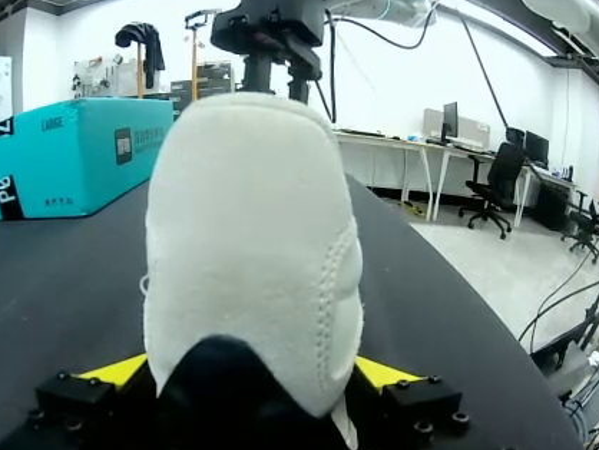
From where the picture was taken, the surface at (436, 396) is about 2.6 in away.
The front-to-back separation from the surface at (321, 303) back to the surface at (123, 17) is 94.1 in.
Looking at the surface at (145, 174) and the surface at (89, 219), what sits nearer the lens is the surface at (89, 219).
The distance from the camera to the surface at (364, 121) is 121.5 in.
